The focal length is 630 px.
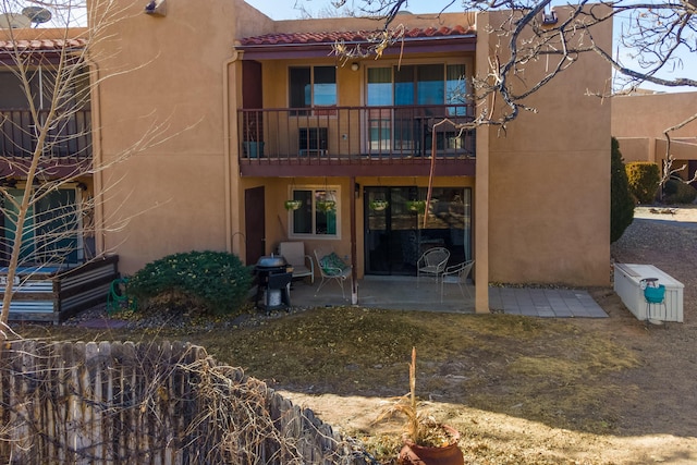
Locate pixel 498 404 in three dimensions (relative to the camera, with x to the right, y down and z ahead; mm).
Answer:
(1735, 1994, 7289)

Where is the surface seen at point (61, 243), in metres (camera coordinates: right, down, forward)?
(-6.63, 0.25, 14.52)

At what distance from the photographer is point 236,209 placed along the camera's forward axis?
40.5 ft

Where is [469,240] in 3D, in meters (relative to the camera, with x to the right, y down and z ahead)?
(2.75, 0.17, 14.23)

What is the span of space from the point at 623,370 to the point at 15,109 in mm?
12286

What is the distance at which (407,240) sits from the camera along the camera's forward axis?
14500mm

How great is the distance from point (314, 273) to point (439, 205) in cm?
327

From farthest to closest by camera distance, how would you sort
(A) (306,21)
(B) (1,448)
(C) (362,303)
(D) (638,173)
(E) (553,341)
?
(D) (638,173)
(A) (306,21)
(C) (362,303)
(E) (553,341)
(B) (1,448)

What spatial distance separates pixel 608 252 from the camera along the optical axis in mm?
13734

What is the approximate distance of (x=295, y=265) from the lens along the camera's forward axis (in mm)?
14250

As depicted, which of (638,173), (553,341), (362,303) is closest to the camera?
(553,341)

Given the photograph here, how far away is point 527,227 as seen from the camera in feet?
46.1

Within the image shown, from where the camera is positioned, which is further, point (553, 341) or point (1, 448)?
point (553, 341)

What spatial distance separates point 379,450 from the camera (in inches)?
232

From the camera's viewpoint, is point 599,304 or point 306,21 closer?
point 599,304

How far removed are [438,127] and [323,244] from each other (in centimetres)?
377

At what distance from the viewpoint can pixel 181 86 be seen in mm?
12312

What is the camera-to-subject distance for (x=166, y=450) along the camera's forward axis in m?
4.91

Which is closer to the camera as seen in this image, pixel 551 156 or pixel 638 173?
pixel 551 156

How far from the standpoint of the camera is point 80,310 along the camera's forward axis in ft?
38.0

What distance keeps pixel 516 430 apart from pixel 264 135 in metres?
8.57

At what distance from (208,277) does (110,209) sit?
3.22 meters

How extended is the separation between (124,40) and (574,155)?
9.61 meters
